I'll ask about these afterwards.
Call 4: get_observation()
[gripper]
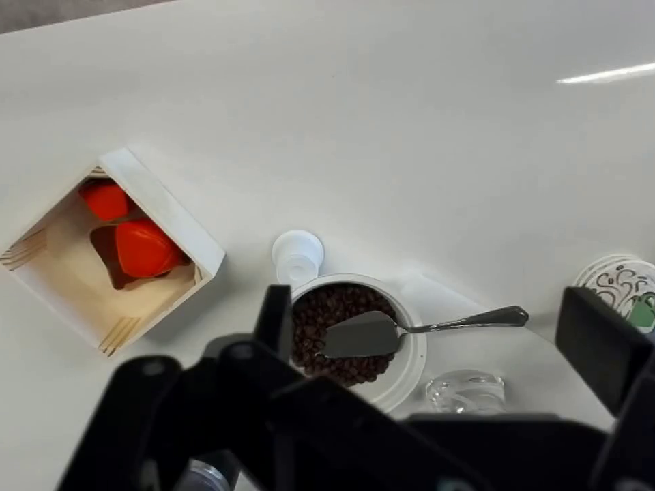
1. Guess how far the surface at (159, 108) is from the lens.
~44.9 centimeters
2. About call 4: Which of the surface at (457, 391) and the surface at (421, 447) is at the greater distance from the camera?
The surface at (457, 391)
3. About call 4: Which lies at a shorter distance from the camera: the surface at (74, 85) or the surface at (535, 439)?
The surface at (535, 439)
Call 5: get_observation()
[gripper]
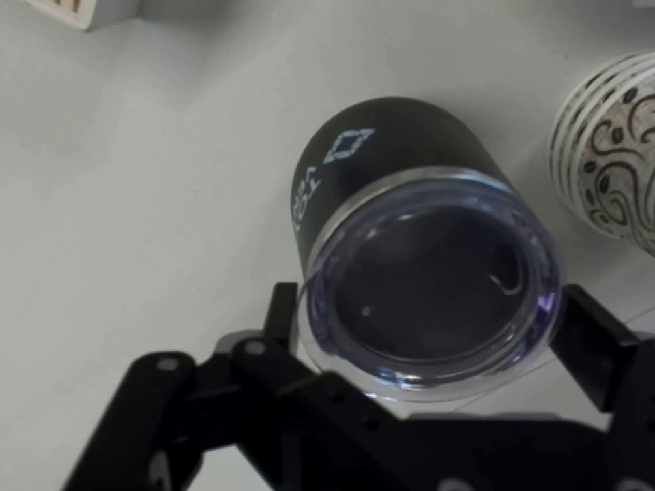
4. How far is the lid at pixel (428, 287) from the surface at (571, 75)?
~14.9 centimeters
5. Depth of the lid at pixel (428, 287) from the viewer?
~16.3 centimeters
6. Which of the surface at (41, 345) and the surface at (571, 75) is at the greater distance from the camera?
The surface at (41, 345)
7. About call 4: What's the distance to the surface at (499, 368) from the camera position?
~54.4 centimeters
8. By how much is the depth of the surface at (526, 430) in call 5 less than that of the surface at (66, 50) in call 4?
33.9 centimeters
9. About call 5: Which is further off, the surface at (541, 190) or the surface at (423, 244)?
The surface at (541, 190)
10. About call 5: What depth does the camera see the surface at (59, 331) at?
~29.3 centimeters
